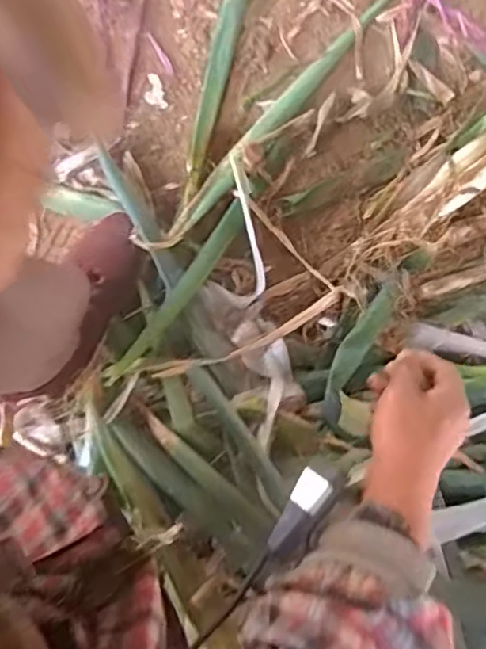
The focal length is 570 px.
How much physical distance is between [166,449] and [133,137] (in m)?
0.384

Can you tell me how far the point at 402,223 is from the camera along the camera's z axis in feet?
2.112

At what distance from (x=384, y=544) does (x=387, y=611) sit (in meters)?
0.039

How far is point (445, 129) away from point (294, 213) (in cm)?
22.9

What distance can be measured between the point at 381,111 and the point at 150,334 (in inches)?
15.87

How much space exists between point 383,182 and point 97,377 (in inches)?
16.33

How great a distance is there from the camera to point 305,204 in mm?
709

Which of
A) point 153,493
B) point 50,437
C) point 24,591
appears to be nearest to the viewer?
point 24,591

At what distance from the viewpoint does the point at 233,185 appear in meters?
0.694

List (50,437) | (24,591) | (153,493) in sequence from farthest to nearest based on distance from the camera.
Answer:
1. (50,437)
2. (153,493)
3. (24,591)

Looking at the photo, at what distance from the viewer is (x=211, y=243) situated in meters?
0.681

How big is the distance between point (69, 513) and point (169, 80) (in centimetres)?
51.7

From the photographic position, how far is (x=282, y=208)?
706 mm

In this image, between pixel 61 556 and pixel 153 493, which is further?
pixel 153 493

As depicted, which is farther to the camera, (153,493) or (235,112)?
(235,112)

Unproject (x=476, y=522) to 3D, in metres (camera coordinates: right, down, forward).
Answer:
(0.231, 0.192, 0.565)

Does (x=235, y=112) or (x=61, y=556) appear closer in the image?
(x=61, y=556)

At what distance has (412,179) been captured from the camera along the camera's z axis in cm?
65.8

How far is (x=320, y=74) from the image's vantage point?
0.699 meters

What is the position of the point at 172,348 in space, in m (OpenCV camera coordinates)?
(-0.079, 0.024, 0.695)

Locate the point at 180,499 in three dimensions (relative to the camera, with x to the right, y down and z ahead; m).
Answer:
(-0.060, 0.176, 0.630)

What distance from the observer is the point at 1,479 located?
1.509 ft

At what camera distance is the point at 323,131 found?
69.7cm
